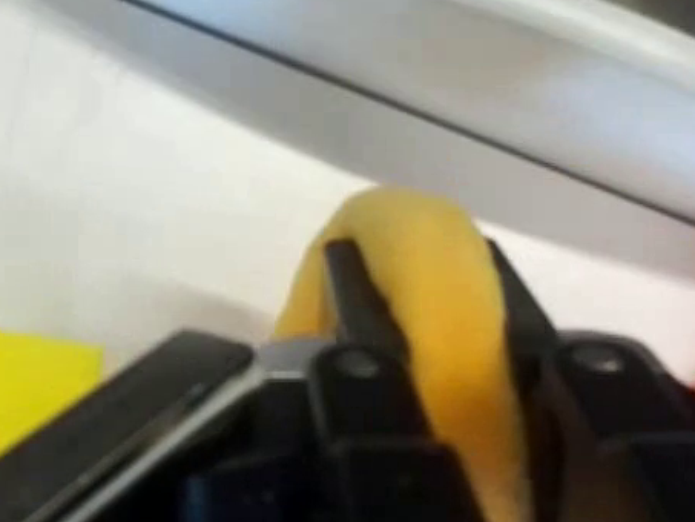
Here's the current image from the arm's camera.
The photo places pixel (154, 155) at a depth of 0.22 metres.
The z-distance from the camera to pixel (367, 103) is 0.23 metres.
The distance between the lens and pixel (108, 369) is 0.21 metres.
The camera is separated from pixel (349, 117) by 0.23 metres.
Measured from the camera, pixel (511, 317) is 0.15 metres away.
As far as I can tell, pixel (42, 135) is 0.21 metres from the camera.
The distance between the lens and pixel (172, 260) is 0.22 metres.
